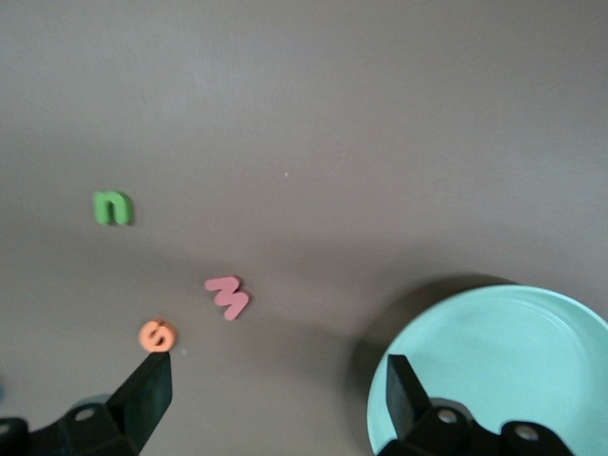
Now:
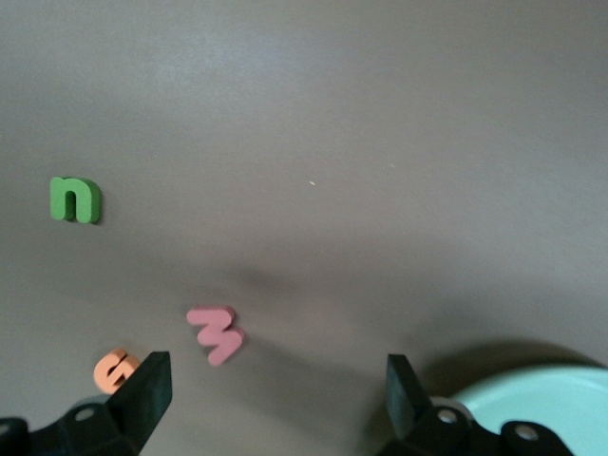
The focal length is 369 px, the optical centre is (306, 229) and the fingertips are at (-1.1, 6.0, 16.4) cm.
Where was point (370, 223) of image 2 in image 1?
[332, 199]
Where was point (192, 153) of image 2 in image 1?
[194, 162]
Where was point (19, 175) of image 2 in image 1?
[69, 194]
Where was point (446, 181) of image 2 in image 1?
[385, 161]
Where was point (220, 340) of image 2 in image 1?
[232, 300]
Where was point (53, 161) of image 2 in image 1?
[93, 179]
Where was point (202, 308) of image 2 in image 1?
[216, 277]
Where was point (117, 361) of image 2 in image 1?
[156, 326]
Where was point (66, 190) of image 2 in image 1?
[105, 201]
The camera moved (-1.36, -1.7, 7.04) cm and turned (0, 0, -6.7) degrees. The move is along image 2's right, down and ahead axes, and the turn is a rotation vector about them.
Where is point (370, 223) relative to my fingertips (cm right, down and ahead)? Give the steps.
Same point in image 1: (332, 199)
Lens distortion: small
With the camera's turn undone = (332, 199) rotated by (0, 0, 6.7) degrees = (335, 202)
Shift in x = 335 - 370 = -35 px
Pixels from centre = 335 - 306 = 29 px
Depth = (focal length × move right - pixels from centre × move ahead) / shift = (369 × (-1.36) - 29 × 7.04) / (-35) = (-501.84 - 204.16) / (-35) = -706 / (-35) = 20.2 cm
Right of the camera = (x - centre x) × depth / focal length = (370 - 306) × 20.2 / 369 = 3.5 cm
Down from the camera = (y - centre y) × depth / focal length = (223 - 229) × 20.2 / 369 = -0.3 cm
Offset = (right, down, depth) - fingertips = (3.5, -0.3, 20.2) - (-1.1, 6.0, 16.4) = (4.6, -6.3, 3.8) cm
Would closing now pinch that exact spot? no
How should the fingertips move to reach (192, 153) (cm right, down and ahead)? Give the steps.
Same point in image 1: (194, 162)
Lens distortion: small, but the shift is too small to rely on once the turn is undone
Depth by eye ≈ 20.1 cm
Right of the camera = (x - centre x) × depth / focal length = (192 - 306) × 20.1 / 369 = -6.2 cm
Down from the camera = (y - centre y) × depth / focal length = (153 - 229) × 20.1 / 369 = -4.1 cm
Offset = (right, down, depth) - fingertips = (-6.2, -4.1, 20.1) - (-1.1, 6.0, 16.4) = (-5.1, -10.1, 3.7) cm
Would closing now pinch that exact spot? no
